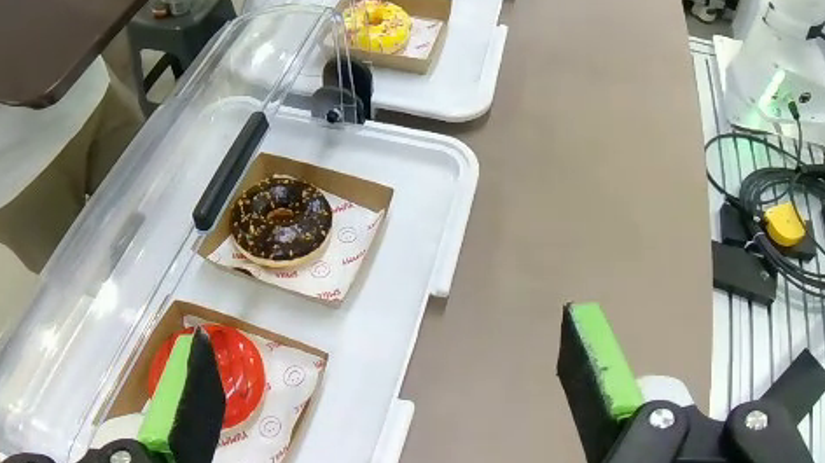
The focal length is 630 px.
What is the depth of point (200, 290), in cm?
54.3
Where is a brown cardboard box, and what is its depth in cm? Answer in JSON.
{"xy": [362, 191], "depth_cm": 59.4}
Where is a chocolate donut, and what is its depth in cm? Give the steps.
Position in the image: (282, 221)
Opposite edges: (231, 221), (331, 221)
Size in the image = 331 − 231 = 100 px
Real size ≈ 8.9 cm
Depth = focal length × real size ÷ size in the image = 630 × 8.9 ÷ 100 = 56.1 cm
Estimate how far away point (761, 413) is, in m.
0.080
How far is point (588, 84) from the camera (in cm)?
71.4
